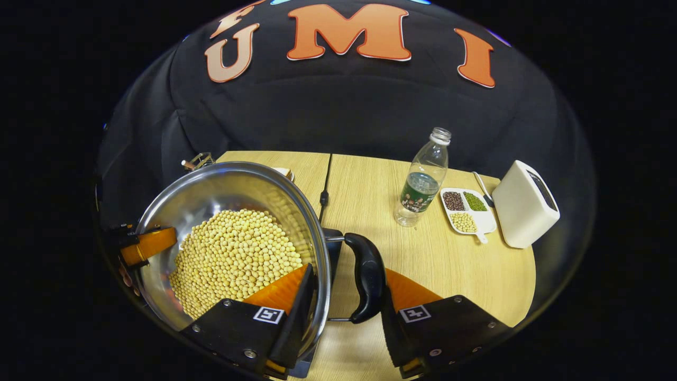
What is the range offset of the spot at x=248, y=279 behind the spot at x=382, y=305?
a: 7.9 centimetres
b: 5.5 centimetres
Answer: b: 5.5 centimetres
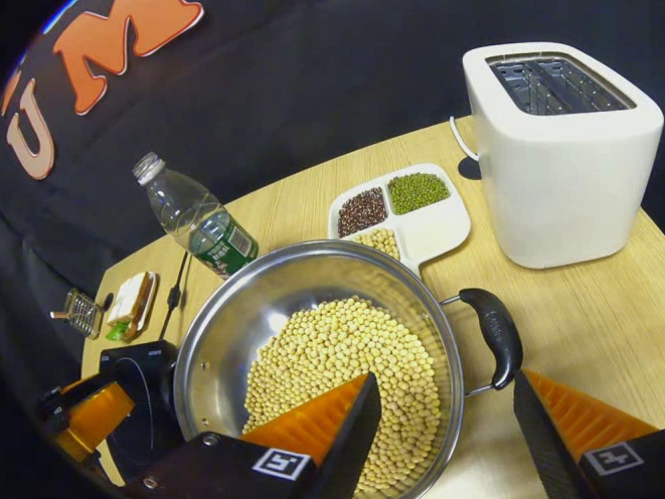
What is the range offset of the spot at x=362, y=175 behind the spot at x=405, y=176?
a: 10.8 centimetres
b: 16.6 centimetres
c: 7.0 centimetres
d: 4.5 centimetres
Answer: c: 7.0 centimetres
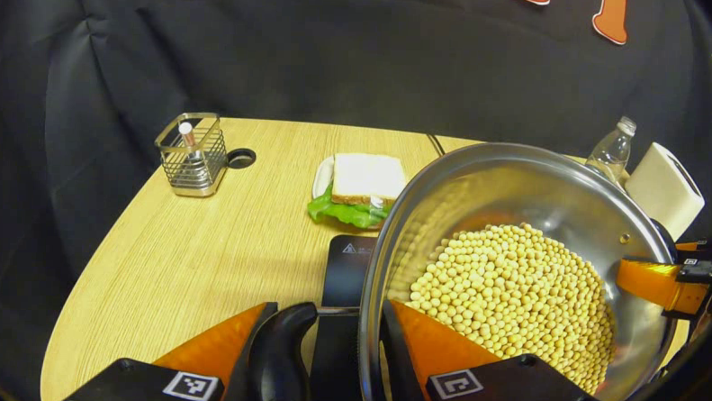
What is the range offset of the spot at x=244, y=99 behind the spot at x=276, y=215?
a: 13.4 centimetres
b: 20.7 centimetres
Answer: a: 13.4 centimetres
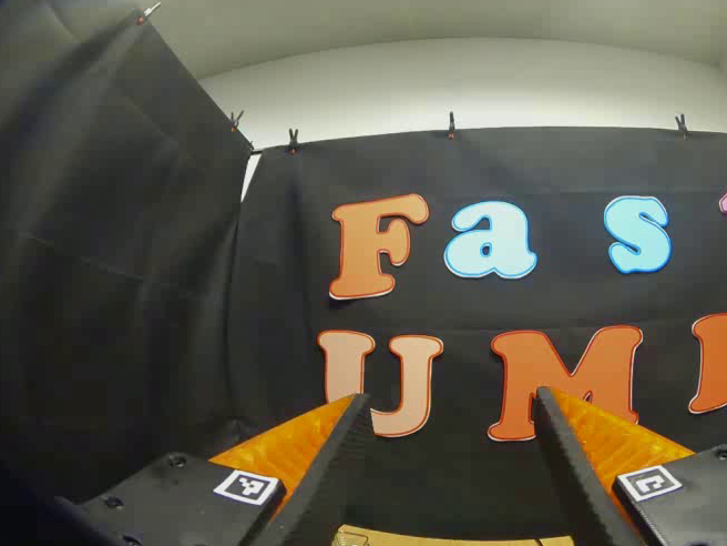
What is the range offset of the spot at x=345, y=179 behind the spot at x=689, y=381?
a: 22.8 centimetres
b: 47.7 centimetres
Answer: b: 47.7 centimetres
